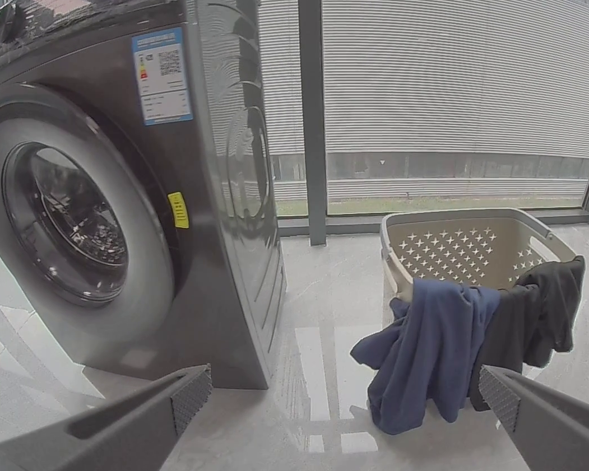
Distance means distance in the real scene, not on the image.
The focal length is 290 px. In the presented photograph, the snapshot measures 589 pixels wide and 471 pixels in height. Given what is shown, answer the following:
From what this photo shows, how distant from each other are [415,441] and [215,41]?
80.0 cm

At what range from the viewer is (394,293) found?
0.522m

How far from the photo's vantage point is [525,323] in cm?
40.2

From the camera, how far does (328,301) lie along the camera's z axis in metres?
0.905

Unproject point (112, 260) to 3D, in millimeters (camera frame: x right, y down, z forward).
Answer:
(-374, 52, 559)

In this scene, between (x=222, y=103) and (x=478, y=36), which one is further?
(x=478, y=36)

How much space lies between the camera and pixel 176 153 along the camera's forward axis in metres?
0.361

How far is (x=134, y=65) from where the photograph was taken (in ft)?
0.996

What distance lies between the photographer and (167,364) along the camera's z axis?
627 mm

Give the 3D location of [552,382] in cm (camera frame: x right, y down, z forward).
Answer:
(63.2, 38.8, 51.6)

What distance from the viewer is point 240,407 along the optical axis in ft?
2.055

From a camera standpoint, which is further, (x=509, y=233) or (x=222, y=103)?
(x=509, y=233)

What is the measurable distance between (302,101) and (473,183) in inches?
33.69

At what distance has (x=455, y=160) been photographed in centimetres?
110.8

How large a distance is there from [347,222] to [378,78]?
59.8cm

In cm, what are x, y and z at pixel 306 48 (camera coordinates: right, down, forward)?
(2.3, -58.1, 80.8)

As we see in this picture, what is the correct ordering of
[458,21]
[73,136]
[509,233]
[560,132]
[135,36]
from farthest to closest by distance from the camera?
[560,132]
[458,21]
[509,233]
[73,136]
[135,36]

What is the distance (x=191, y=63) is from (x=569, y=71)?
4.957 feet

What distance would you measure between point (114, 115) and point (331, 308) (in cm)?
74.5

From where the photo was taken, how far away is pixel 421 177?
116.5 centimetres

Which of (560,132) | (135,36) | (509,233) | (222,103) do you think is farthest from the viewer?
(560,132)

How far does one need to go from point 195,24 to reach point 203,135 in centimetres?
13.6

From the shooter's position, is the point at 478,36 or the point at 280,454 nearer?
the point at 280,454
